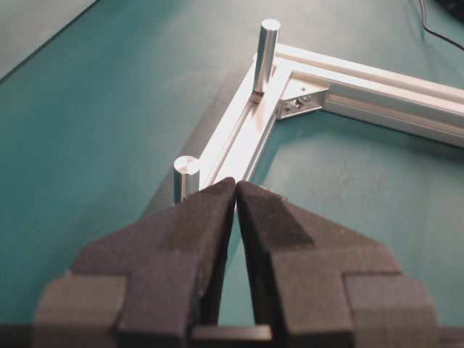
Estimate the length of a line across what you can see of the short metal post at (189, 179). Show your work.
True span ≈ 1.2 cm
Edge pixels: (173, 179), (199, 179)
Span in pixels = 199 − 173 = 26 px
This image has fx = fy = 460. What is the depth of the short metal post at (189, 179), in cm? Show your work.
Distance from the camera = focal length × true span ÷ span in pixels = 460 × 1.2 ÷ 26 = 21.2 cm
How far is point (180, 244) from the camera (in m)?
0.087
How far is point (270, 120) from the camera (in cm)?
32.7
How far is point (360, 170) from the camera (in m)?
0.324
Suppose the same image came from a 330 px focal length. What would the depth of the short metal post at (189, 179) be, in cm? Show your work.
Distance from the camera = focal length × true span ÷ span in pixels = 330 × 1.2 ÷ 26 = 15.2 cm
